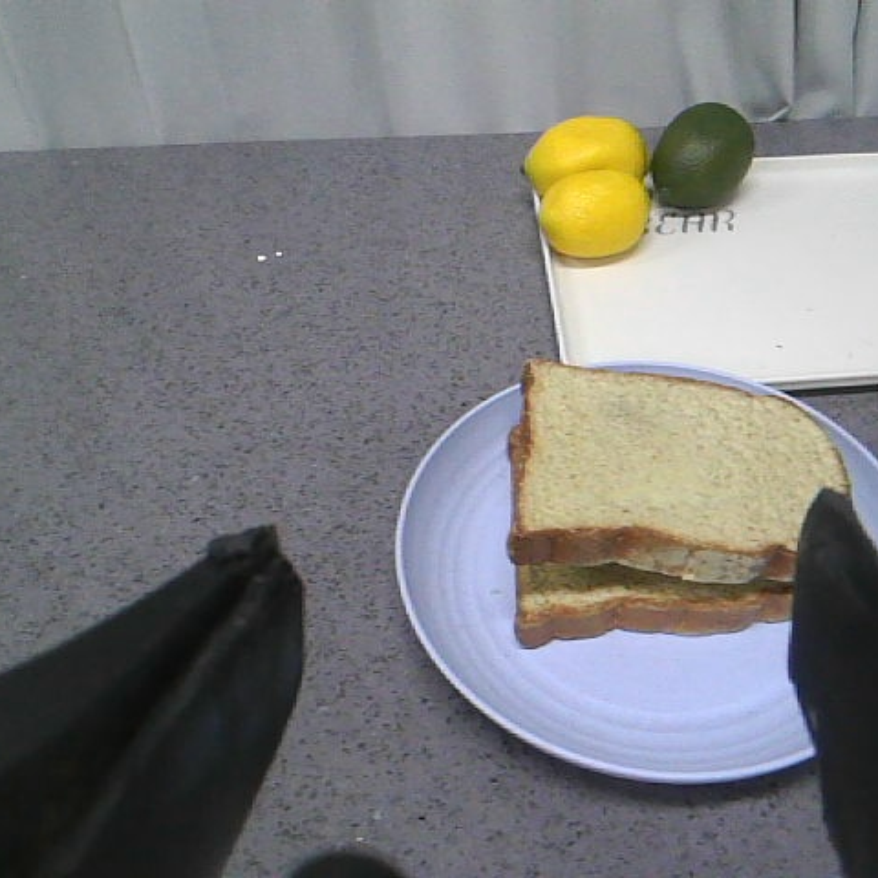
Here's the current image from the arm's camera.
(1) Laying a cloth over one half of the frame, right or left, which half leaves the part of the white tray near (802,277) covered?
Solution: Right
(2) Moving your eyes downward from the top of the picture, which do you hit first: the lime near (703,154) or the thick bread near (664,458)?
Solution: The lime
